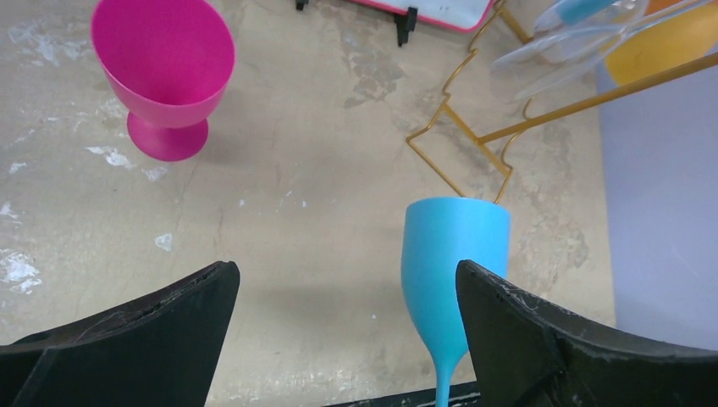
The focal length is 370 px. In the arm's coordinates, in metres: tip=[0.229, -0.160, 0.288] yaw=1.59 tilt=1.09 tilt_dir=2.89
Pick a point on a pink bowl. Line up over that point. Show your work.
Pink bowl: pixel (162, 42)
Spot straight below the gripper: (235, 273)
Offset right in the picture ~ -0.085 m
Offset up in the picture ~ 0.172 m
Picture right, in the arm's axes = (cos(yaw), sin(yaw)) = (cos(1.59), sin(1.59)) = (-0.019, 1.000)
Picture up, in the arm's axes = (-sin(yaw), cos(yaw)) = (-1.000, -0.019)
Move = offset right * picture right + offset up * picture up = -0.085 * (-0.019, 1.000) + 0.172 * (-1.000, -0.019) = (-0.170, -0.088) m
New position = tip + move = (0.229, -0.160) + (-0.170, -0.088) = (0.059, -0.248) m
Length of the move = sqrt((-0.170)**2 + (-0.088)**2) = 0.191 m
Lined up before the move (within 0.02 m)? 0.191 >= 0.02, so no
